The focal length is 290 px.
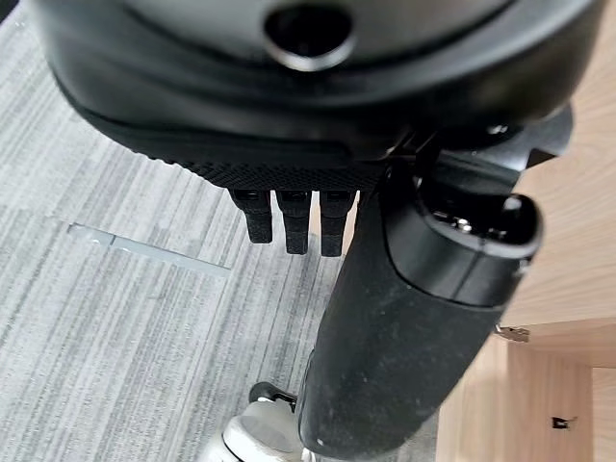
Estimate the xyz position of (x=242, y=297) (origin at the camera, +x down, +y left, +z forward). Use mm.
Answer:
(116, 171, 617)

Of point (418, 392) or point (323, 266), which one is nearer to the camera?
point (418, 392)

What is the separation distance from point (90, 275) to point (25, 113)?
15.88 inches

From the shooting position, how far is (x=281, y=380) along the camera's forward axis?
1.928 feet

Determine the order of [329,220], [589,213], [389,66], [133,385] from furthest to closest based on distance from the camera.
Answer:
[133,385]
[589,213]
[329,220]
[389,66]

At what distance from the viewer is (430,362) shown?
0.058 m

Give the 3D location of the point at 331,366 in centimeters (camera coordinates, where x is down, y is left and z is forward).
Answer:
(2.9, -0.2, 6.8)

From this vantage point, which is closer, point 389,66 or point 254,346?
point 389,66

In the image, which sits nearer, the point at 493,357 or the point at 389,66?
the point at 389,66

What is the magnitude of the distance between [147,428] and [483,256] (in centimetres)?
67.1

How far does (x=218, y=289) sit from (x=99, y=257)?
0.237m

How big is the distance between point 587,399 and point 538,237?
812mm

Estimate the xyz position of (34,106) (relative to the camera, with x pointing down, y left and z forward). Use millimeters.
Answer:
(-303, 637, 633)

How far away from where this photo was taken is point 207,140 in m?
0.055

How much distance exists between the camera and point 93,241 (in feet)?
1.930

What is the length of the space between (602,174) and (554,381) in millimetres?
530

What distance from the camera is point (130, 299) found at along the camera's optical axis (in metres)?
0.573

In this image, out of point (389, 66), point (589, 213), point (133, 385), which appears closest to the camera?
point (389, 66)

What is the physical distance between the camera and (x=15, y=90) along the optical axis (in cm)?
63.3

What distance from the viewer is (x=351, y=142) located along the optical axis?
55mm

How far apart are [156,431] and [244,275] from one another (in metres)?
0.316

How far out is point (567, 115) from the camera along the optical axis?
0.185 ft

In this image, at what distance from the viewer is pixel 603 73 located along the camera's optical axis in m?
0.204
